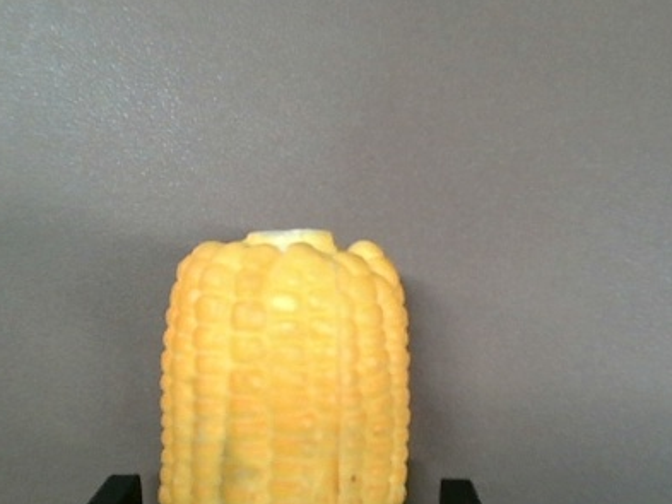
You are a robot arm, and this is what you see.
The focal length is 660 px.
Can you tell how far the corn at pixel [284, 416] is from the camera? Estimated at 12.0 centimeters.
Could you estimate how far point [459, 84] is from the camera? It's 16.6 centimeters away.
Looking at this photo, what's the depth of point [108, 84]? Maybe 16.8 centimeters.
